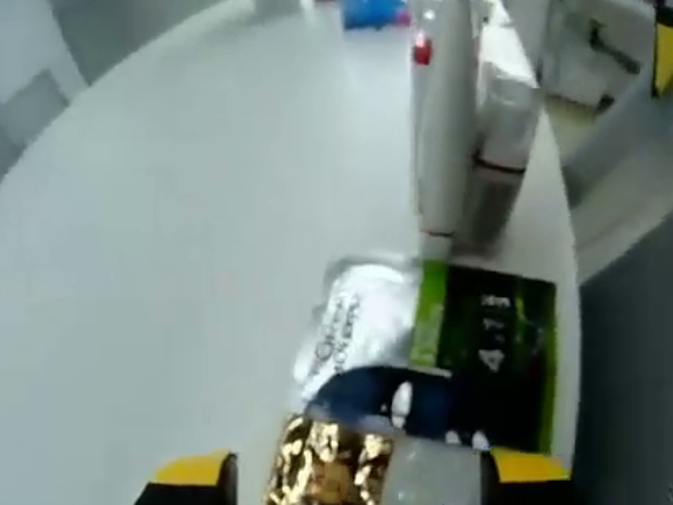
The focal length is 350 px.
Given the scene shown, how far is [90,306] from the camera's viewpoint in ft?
0.845

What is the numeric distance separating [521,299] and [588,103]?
206.8 cm

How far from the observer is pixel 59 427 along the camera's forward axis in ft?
0.625

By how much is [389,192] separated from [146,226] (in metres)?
0.229

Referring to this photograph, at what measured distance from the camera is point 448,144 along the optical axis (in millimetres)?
148

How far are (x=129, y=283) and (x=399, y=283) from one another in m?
0.225

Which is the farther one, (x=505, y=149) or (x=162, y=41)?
(x=162, y=41)

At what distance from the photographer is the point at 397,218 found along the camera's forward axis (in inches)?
10.16

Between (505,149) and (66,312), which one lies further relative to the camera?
(66,312)

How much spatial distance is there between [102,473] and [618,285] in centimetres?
40.5

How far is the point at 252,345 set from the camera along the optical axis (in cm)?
21.3

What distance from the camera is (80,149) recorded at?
1.577ft

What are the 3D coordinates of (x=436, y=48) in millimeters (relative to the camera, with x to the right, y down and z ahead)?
(37, -81, 114)

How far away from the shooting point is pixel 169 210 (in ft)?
1.018

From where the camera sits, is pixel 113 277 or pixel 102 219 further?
pixel 102 219

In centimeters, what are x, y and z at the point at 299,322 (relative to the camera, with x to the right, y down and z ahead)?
(-2.4, 4.4, 21.7)

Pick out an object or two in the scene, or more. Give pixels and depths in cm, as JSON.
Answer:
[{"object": "gold sachet", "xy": [327, 478], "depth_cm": 15.8}]

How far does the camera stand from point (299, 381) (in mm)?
193
